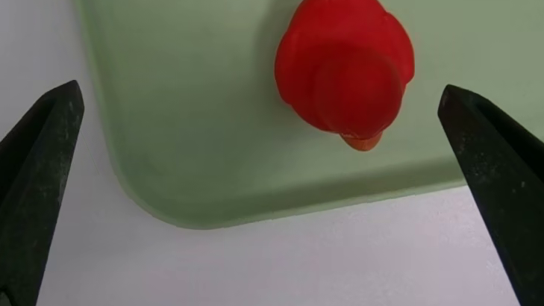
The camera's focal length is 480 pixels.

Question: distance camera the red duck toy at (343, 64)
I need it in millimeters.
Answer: 146 mm

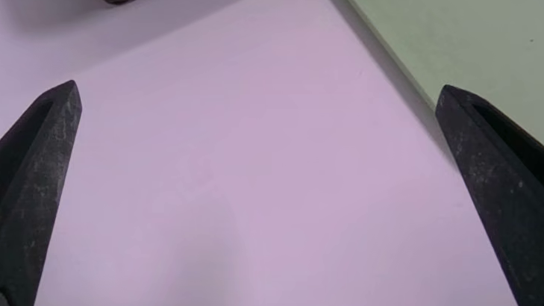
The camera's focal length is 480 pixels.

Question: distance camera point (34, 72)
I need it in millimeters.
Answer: 366 mm

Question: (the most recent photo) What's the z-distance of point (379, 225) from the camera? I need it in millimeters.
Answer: 288 mm

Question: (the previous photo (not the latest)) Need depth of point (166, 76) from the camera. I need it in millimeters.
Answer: 177 mm

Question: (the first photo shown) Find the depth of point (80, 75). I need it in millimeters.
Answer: 179 mm

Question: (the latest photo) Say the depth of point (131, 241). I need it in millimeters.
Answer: 299 mm

